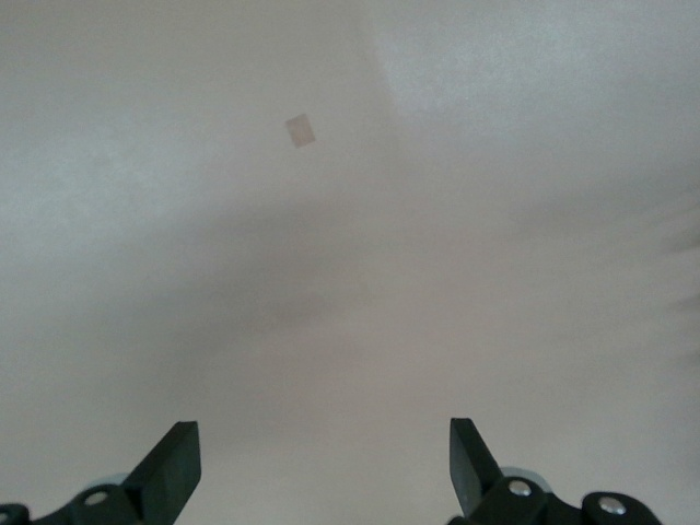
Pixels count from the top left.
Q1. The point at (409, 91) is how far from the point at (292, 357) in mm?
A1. approximately 331 mm

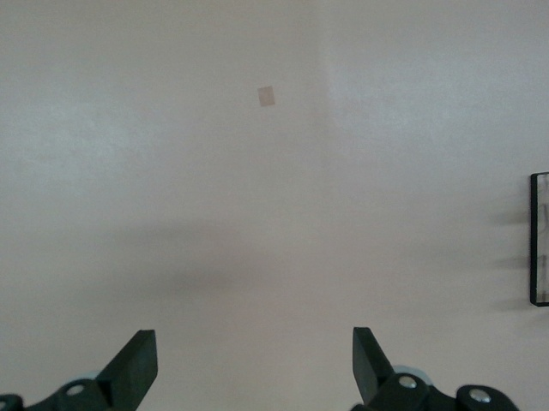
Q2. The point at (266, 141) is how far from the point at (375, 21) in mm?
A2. approximately 246 mm

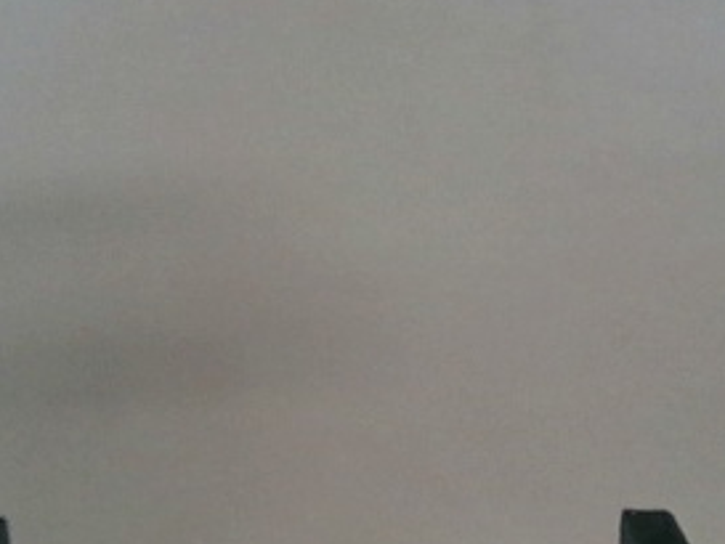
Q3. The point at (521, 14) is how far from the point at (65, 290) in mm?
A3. approximately 292 mm

